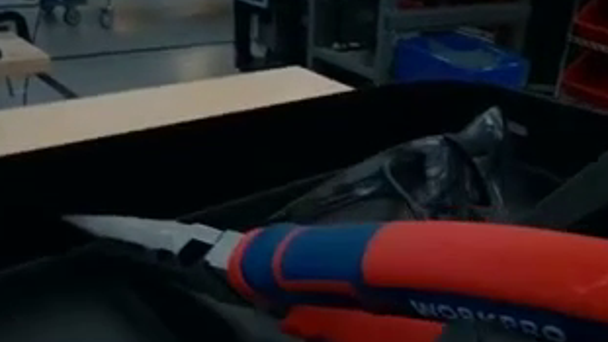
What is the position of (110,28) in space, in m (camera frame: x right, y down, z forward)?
(-1.374, -1.022, 5.052)

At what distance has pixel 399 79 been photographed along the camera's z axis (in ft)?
11.305

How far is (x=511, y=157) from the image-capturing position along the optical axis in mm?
309

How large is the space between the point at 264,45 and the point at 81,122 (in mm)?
2508

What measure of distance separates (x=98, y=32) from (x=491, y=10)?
111.62 inches

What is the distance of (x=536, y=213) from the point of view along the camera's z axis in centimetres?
12.6

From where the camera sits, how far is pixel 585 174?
0.127 metres

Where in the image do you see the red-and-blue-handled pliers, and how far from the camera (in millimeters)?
(458, 296), 115 millimeters

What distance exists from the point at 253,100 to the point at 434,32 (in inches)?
84.49

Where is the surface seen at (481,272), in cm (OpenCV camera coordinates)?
(3.3, 1.9, 11.3)

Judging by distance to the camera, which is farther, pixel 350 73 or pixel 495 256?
pixel 350 73

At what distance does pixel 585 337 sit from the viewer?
0.100m

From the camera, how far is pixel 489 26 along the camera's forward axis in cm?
368.5

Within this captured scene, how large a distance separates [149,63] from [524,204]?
416.7 centimetres

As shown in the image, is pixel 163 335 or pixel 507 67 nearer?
pixel 163 335

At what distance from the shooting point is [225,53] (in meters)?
4.548

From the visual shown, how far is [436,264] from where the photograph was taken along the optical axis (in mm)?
119

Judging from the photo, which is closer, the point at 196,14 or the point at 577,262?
the point at 577,262
